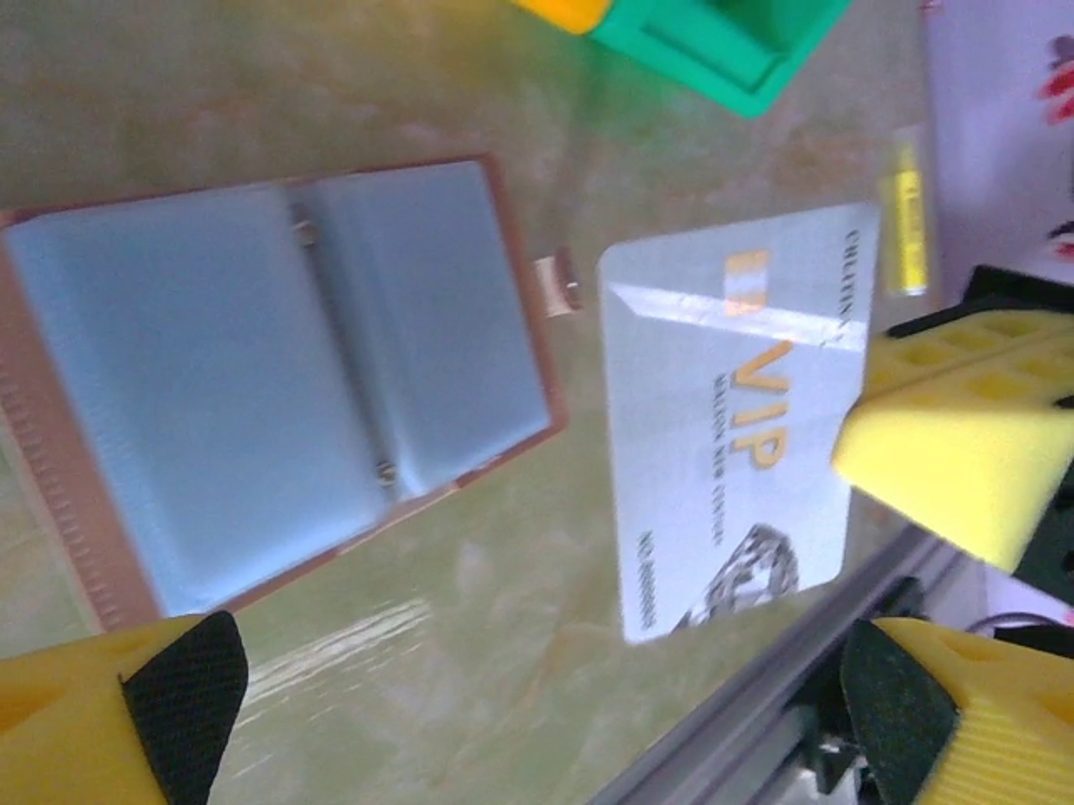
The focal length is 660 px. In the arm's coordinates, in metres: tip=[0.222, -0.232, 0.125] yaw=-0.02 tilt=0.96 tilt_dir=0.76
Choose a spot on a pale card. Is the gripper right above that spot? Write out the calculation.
Pale card: at (722, 436)
Where the gripper would land: (264, 545)
Gap right in the image: about 0.042 m
Gap up in the image: about 0.027 m
Image right, in the arm's axes = (cos(yaw), sin(yaw)) = (cos(-0.02), sin(-0.02)) = (1.000, -0.020)
Image up, in the arm's axes = (-sin(yaw), cos(yaw)) = (0.020, 1.000)
Move = gap right * image right + gap up * image up = 0.042 * (1.000, -0.020) + 0.027 * (0.020, 1.000) = (0.043, 0.026) m
Goal = tip + move = (0.222, -0.232) + (0.043, 0.026) = (0.265, -0.206) m
Length of the move = sqrt(0.043^2 + 0.026^2) = 0.050 m
Lined up (within 0.02 m)? 0.050 >= 0.02, so no
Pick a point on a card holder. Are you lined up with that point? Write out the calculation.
Card holder: at (271, 371)
Where the gripper would land: (264, 545)
Gap right in the image: about -0.002 m
Gap up in the image: about 0.045 m
Image right, in the arm's axes = (cos(yaw), sin(yaw)) = (cos(-0.02), sin(-0.02)) = (1.000, -0.020)
Image up, in the arm's axes = (-sin(yaw), cos(yaw)) = (0.020, 1.000)
Move = gap right * image right + gap up * image up = -0.002 * (1.000, -0.020) + 0.045 * (0.020, 1.000) = (-0.001, 0.045) m
Goal = tip + move = (0.222, -0.232) + (-0.001, 0.045) = (0.221, -0.187) m
Length of the move = sqrt((-0.001)^2 + 0.045^2) = 0.045 m
Lined up (within 0.02 m)? 0.045 >= 0.02, so no
